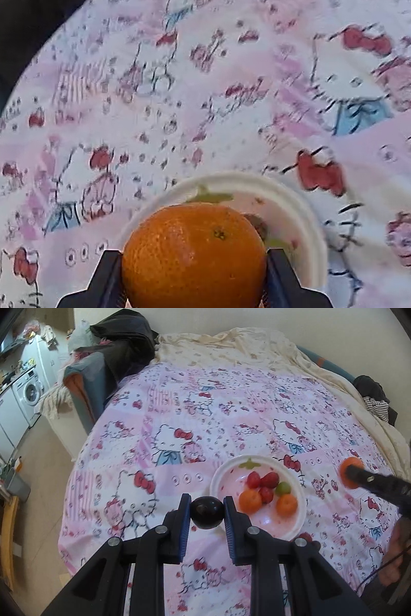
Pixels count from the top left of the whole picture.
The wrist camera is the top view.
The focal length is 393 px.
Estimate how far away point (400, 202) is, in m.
0.241
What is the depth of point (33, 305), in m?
0.370
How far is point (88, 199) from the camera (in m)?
0.403
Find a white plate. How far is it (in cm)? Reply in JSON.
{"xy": [309, 239], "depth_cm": 26.5}
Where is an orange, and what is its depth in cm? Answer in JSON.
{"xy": [194, 273], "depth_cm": 10.0}
